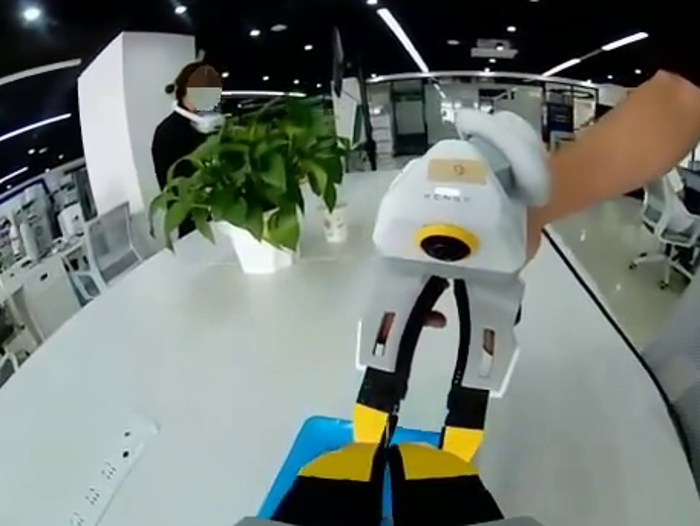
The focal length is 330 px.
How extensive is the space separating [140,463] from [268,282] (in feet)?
1.338

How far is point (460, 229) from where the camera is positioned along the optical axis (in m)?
0.127

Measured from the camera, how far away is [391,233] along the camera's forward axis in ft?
0.490

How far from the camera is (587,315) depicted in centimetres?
36.4

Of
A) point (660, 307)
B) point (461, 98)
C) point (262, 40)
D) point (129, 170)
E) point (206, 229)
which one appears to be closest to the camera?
point (206, 229)

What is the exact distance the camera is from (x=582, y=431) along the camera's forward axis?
21.2cm

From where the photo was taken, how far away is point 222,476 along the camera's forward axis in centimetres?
23.9

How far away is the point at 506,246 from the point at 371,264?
483 millimetres

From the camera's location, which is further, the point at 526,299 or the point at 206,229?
the point at 206,229

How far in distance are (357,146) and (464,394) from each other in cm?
185.3

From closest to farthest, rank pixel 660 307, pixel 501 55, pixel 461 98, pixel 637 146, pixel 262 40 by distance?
pixel 637 146 → pixel 660 307 → pixel 262 40 → pixel 501 55 → pixel 461 98

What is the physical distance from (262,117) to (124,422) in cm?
54.9

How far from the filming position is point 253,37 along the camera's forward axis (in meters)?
3.539

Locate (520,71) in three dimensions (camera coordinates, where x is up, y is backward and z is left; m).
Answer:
(3.549, -4.475, -2.884)

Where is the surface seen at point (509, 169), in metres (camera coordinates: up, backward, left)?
(0.044, -0.131, -0.071)

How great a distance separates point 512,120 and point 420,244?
7.6cm

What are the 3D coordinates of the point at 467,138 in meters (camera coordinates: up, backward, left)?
(0.064, -0.146, -0.057)

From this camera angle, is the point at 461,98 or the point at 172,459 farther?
the point at 461,98

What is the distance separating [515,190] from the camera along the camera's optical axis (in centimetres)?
13.7

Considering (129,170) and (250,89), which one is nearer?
(129,170)

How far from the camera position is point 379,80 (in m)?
5.357

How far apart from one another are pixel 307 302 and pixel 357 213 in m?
0.495

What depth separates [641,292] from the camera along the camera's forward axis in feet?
5.013
